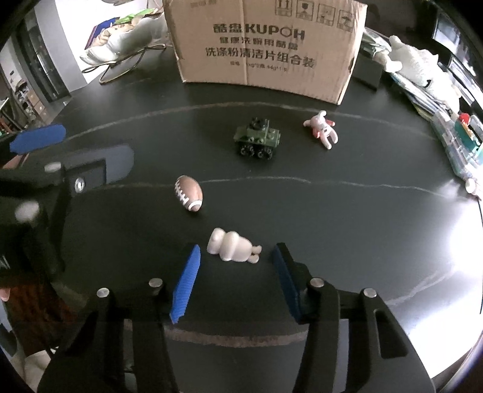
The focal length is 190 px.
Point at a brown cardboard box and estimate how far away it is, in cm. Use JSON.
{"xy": [301, 47], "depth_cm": 14.5}
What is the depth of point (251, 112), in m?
0.196
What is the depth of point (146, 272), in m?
0.125
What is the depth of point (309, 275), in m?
0.083
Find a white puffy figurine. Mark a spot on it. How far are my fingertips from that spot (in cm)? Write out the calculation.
Where the fingertips would meet: pixel (238, 248), depth ~ 12.9 cm
White puffy figurine: pixel (232, 247), depth ~ 11.3 cm
Ahead = object depth - fingertip depth = 11.3 - 12.9 = -1.6 cm
Right of the fingertips ~ -0.4 cm
Down from the fingertips ~ -0.5 cm
Distance = sqrt(ahead**2 + right**2 + down**2) = sqrt((-1.6)**2 + (-0.4)**2 + (-0.5)**2) = 1.7 cm
